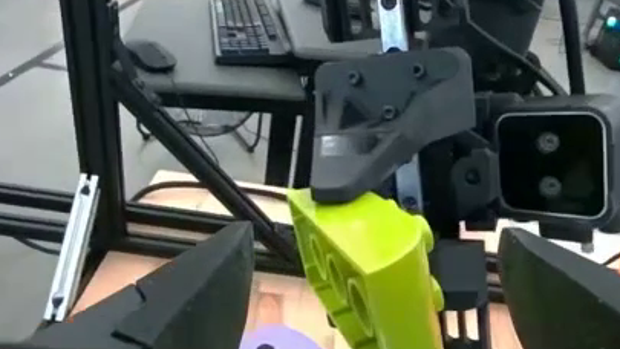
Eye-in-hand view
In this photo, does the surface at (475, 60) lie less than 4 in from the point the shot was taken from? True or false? false
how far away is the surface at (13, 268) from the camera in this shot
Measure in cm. Maybe 167.7 cm.
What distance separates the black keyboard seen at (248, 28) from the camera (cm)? Its depth is about 108.7 cm.
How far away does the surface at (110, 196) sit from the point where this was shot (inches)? The depth is 22.4 in.
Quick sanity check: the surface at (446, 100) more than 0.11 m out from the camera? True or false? true
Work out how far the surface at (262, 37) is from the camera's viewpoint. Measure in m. It's about 1.043 m away.
